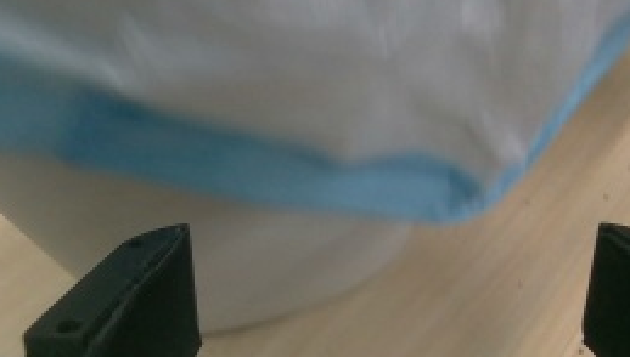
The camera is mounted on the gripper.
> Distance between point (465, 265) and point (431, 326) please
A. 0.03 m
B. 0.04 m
B
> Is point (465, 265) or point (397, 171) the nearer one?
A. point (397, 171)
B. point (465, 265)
A
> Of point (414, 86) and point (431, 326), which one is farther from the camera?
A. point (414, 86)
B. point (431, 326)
B
